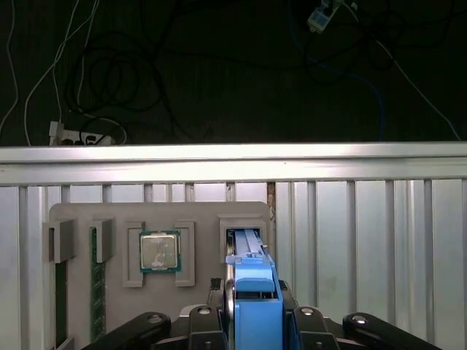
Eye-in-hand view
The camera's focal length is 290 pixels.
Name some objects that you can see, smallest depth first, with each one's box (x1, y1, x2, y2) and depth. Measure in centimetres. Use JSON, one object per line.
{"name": "green RAM module", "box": [90, 228, 106, 342], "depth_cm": 25.5}
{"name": "CPU processor chip", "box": [139, 230, 181, 273], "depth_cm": 25.9}
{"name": "gray plastic tray", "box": [45, 202, 275, 349], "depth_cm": 27.2}
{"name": "white power strip", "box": [49, 122, 115, 146], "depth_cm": 107.0}
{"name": "black cable", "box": [65, 0, 191, 139], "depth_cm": 112.4}
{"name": "black cable", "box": [163, 42, 360, 71], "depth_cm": 112.6}
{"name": "white power adapter", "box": [307, 0, 341, 34], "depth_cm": 112.9}
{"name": "blue cable", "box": [288, 0, 385, 141], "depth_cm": 113.9}
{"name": "black cable", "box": [302, 33, 362, 85], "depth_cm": 114.3}
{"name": "black cable", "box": [302, 0, 465, 85], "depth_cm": 115.0}

